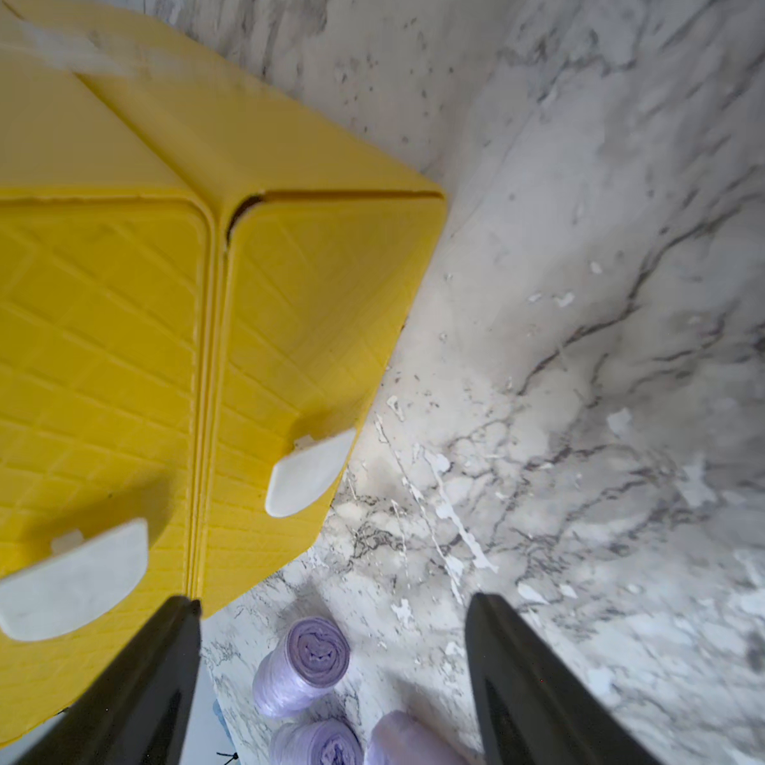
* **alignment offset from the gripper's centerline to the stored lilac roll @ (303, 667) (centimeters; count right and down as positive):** [-1, +15]
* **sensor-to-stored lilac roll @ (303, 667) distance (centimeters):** 23
